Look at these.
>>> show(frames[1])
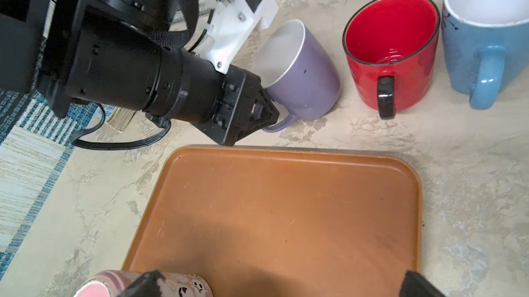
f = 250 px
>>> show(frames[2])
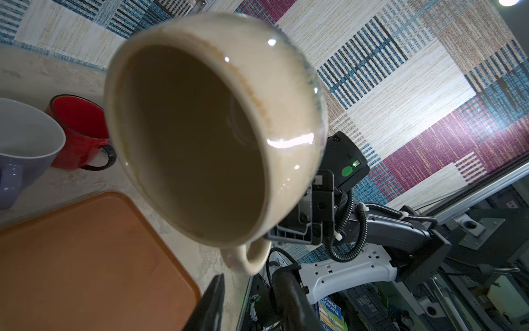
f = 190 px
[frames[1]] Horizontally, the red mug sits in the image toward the right.
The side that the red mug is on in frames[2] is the left.
